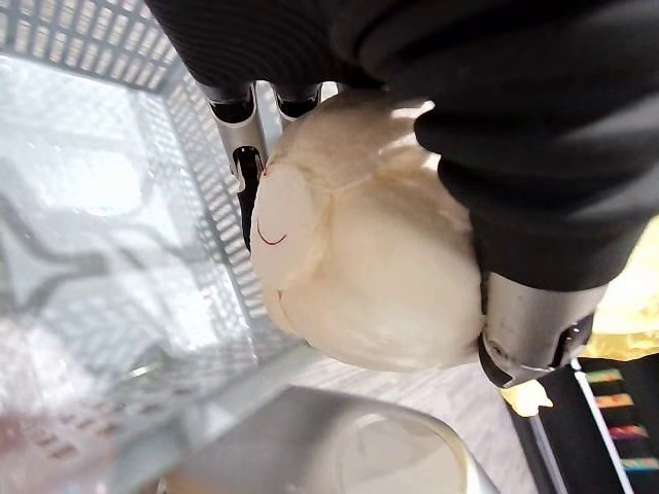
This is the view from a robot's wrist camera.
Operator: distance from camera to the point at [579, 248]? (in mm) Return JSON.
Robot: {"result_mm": 63}
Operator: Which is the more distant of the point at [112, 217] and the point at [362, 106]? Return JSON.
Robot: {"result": "point at [112, 217]"}
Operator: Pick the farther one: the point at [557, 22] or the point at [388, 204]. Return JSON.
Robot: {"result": "point at [388, 204]"}
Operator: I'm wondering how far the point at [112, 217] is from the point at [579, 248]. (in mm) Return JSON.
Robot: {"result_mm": 364}
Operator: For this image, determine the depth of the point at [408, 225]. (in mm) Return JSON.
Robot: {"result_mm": 88}
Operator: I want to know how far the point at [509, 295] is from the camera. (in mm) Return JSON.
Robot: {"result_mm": 80}
